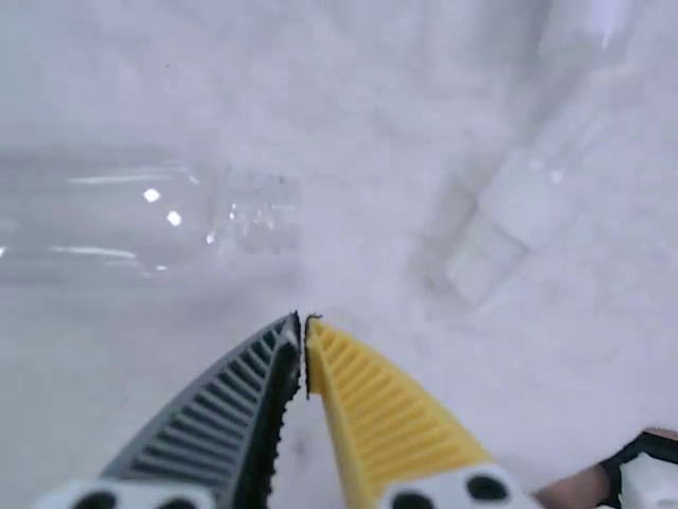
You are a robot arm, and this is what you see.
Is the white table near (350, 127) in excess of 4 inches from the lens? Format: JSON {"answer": true}
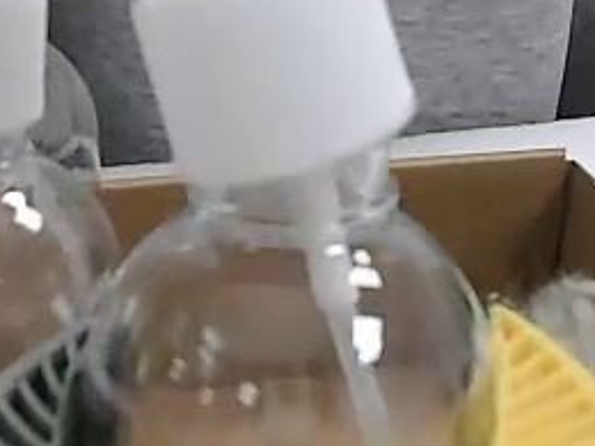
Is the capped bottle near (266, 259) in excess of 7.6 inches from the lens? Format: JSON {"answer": false}
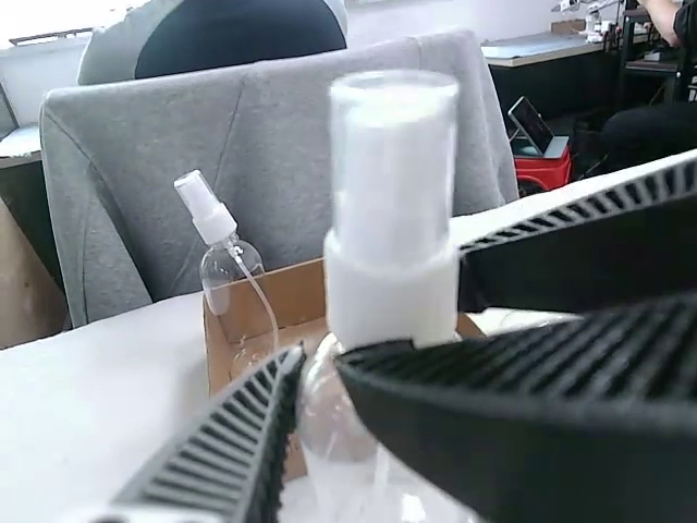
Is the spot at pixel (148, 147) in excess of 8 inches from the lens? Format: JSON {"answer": true}
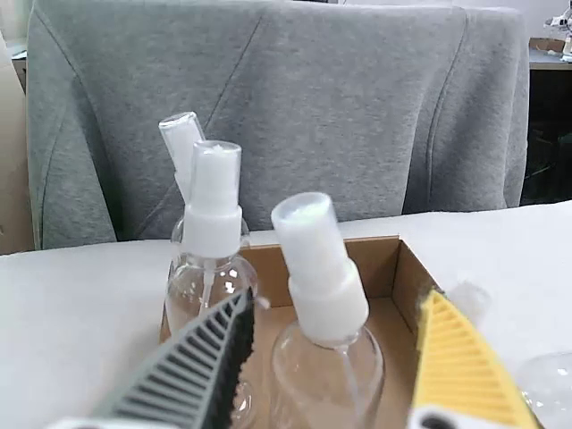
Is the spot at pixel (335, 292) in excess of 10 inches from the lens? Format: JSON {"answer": false}
